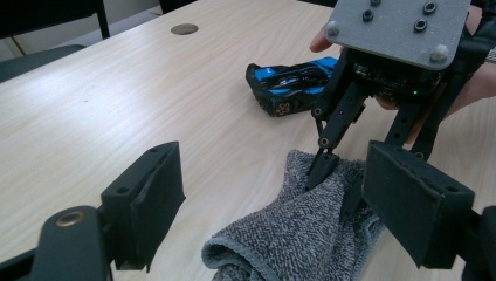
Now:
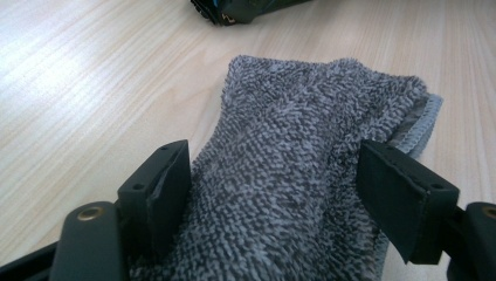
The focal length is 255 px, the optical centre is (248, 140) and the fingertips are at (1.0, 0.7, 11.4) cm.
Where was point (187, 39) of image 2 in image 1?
[250, 122]
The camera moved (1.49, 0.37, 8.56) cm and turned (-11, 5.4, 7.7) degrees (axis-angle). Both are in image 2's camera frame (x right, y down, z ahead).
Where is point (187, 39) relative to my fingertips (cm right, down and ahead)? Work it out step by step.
In image 1: (250, 122)
Lens distortion: small
Without the rotation = (250, 122) rotated by (11, -5.4, -7.7) degrees = (220, 73)
Shift in y = 73 - 39 = 34 px
Pixels from centre = 73 - 140 = -67 px
Depth = (focal length × move down - pixels from centre × move ahead) / shift = (255 × 0.37 - (-67) × 8.56) / 34 = (94.35 - (-573.52)) / 34 = 667.87 / 34 = 19.6 cm
Right of the camera = (x - centre x) × depth / focal length = (187 - 248) × 19.6 / 255 = -4.7 cm
Down from the camera = (y - centre y) × depth / focal length = (39 - 140) × 19.6 / 255 = -7.8 cm
From the fingertips = (right, down, depth) - fingertips = (-4.7, -7.8, 19.6) - (1.0, 0.7, 11.4) = (-5.7, -8.5, 8.2) cm
Would the fingertips close on that exact spot? no
